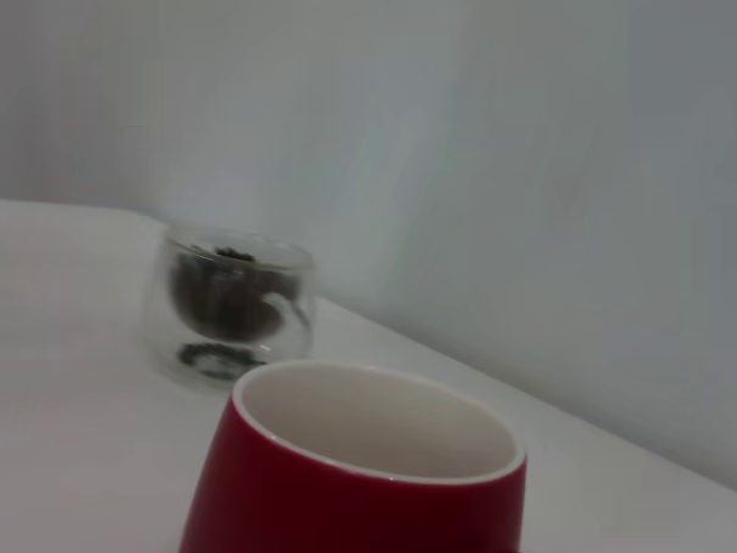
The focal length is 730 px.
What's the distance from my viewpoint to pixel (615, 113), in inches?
about 18.8 inches
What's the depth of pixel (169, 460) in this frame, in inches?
about 13.3 inches
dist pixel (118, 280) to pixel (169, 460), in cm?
about 28.1 centimetres
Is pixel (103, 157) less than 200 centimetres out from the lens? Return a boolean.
true
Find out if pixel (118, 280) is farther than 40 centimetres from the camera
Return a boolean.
true
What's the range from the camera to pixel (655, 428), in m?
about 0.489 metres
